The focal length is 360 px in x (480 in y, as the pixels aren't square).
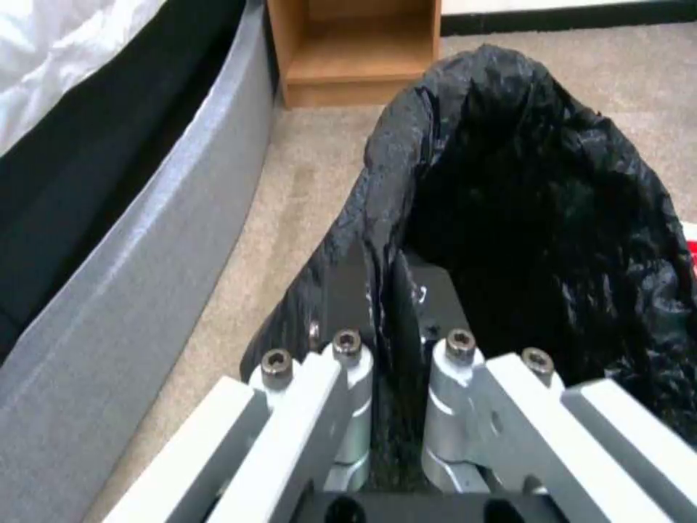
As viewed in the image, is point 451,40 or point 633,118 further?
point 451,40

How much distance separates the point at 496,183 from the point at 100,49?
46.6 cm

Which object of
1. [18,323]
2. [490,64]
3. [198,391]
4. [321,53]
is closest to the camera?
[490,64]

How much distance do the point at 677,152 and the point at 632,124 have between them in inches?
3.88

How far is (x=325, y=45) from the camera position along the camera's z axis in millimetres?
1010

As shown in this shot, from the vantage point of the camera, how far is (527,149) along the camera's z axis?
195 mm

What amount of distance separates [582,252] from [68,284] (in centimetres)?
51.8

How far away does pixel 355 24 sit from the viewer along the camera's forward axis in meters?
1.07

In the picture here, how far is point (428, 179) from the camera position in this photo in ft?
0.55

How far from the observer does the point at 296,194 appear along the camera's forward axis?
0.78 metres

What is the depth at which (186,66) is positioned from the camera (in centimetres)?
60.3

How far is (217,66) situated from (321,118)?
29.1 centimetres

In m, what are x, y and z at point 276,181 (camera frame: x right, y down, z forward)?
(-0.160, -0.136, 0.806)

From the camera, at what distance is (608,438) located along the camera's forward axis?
71mm

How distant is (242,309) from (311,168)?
31.6cm

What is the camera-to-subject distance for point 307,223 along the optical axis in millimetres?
723

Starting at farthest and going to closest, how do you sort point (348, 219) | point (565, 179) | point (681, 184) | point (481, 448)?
1. point (681, 184)
2. point (565, 179)
3. point (348, 219)
4. point (481, 448)

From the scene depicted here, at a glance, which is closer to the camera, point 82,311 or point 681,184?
point 82,311

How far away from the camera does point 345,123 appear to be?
35.48 inches

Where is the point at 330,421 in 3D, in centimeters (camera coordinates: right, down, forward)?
(-0.4, 2.7, 8.0)

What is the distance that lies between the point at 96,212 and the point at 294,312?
438 millimetres

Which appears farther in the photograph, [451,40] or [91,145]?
[451,40]

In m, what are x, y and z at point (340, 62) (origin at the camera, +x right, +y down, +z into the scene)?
(-0.017, -0.396, 0.940)
